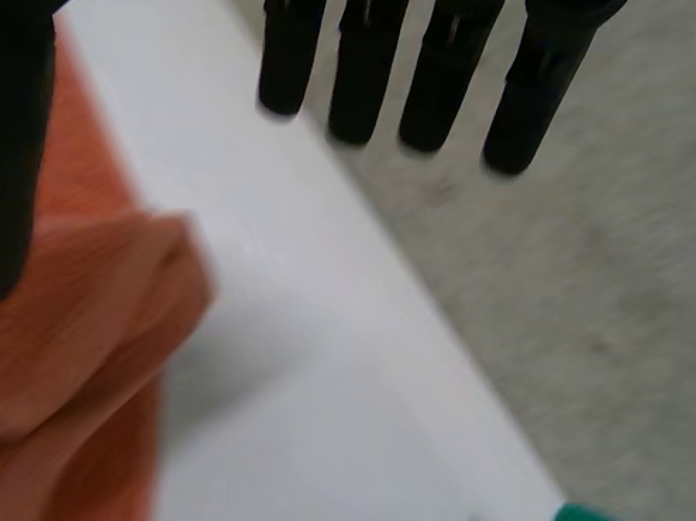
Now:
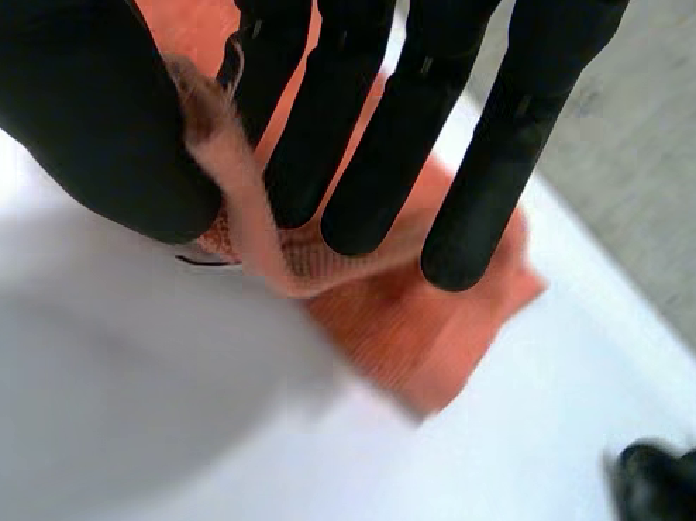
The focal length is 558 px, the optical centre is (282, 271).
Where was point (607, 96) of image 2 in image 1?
[461, 189]
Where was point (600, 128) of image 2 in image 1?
[454, 217]
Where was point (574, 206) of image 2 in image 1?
[428, 284]
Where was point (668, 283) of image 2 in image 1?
[503, 362]
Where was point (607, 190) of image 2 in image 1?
[457, 274]
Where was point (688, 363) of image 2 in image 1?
[507, 440]
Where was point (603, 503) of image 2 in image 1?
out of view
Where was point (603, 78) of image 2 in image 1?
[458, 173]
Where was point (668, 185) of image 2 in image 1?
[506, 275]
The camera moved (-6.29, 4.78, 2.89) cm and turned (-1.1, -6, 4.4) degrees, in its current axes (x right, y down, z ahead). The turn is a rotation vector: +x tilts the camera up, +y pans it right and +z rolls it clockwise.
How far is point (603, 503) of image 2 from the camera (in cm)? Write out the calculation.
In image 1: out of view, so can't triangulate
Depth: about 22.0 cm
